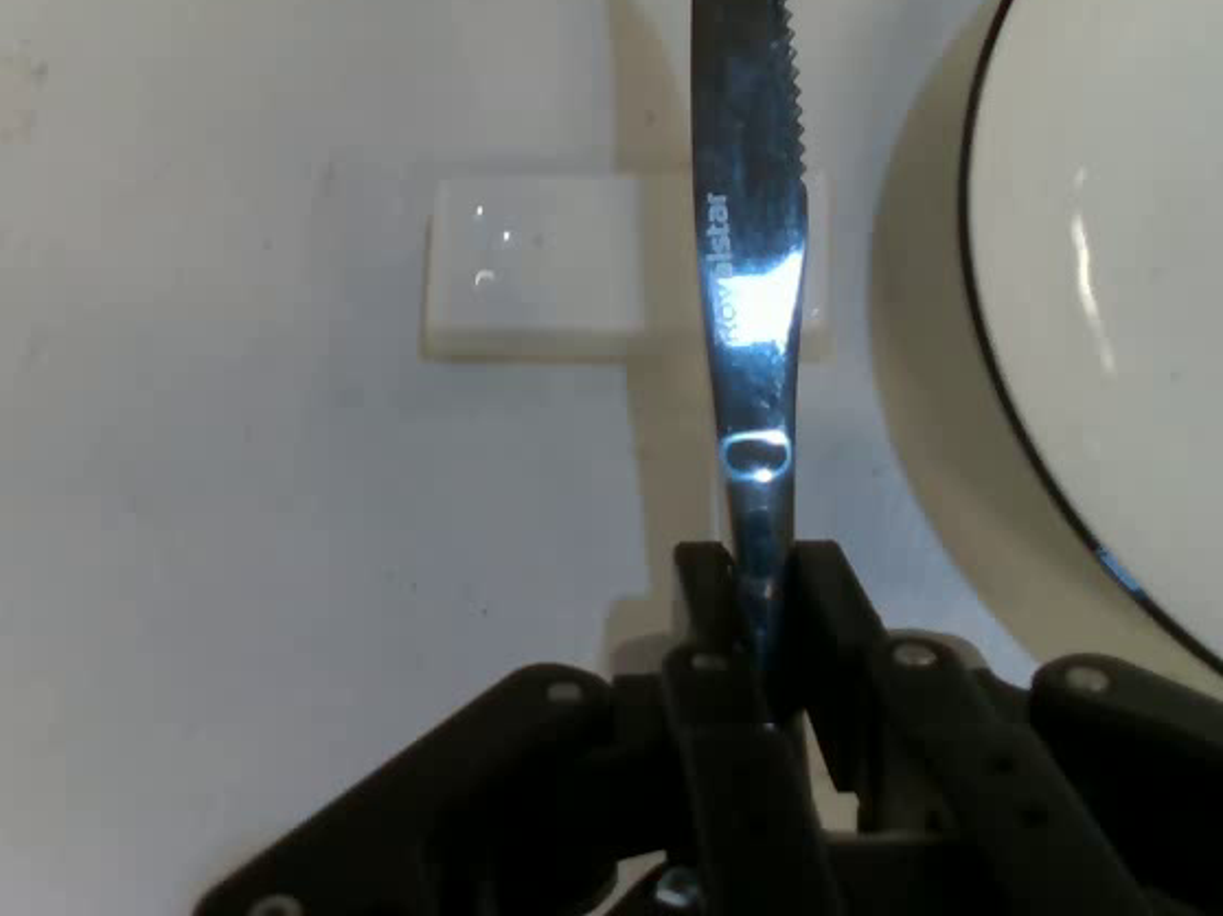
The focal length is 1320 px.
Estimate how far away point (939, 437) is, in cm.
24.3
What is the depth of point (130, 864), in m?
0.242
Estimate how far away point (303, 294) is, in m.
0.265
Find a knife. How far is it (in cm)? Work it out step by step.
Position in the image: (746, 193)
Edge pixels: (700, 268), (803, 261)
Size in the image = √((803 - 700)² + (268 - 261)²) = 103 px
Actual size ≈ 1.3 cm
Depth = focal length × actual size / size in the image = 1320 × 1.3 / 103 = 16.7 cm
